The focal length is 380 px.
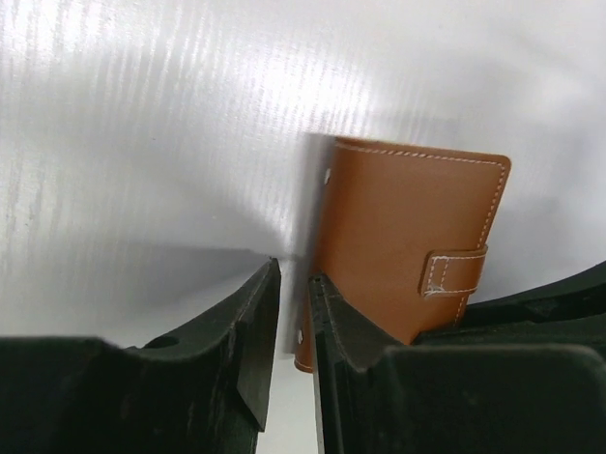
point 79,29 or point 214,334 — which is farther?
point 79,29

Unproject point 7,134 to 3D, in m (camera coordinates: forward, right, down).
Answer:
(0.107, -0.083, -0.026)

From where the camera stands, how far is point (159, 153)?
0.411 feet

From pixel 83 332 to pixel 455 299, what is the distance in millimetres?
149

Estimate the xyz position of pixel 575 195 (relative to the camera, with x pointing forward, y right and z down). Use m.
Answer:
(0.237, 0.174, -0.020)

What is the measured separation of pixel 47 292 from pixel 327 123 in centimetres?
11.5

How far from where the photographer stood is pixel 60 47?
0.106 metres

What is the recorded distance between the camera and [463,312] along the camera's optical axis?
0.172 metres

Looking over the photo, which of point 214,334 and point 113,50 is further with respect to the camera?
point 113,50

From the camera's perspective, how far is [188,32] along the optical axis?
0.388ft

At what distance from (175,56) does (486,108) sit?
14.3 cm

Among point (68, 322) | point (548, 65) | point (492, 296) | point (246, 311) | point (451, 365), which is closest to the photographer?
point (451, 365)

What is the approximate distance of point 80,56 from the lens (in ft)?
0.356

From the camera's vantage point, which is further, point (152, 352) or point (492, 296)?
point (492, 296)

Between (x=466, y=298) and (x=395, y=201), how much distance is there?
62 mm

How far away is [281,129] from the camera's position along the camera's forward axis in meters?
0.141

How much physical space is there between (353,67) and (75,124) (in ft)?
0.321

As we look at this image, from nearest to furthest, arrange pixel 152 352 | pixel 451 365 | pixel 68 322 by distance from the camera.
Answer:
pixel 451 365
pixel 152 352
pixel 68 322

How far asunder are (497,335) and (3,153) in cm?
18.8

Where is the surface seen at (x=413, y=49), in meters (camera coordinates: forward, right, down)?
(0.154, 0.045, -0.072)

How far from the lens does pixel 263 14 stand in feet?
0.413

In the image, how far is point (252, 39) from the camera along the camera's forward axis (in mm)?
127

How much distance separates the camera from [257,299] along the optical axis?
111mm
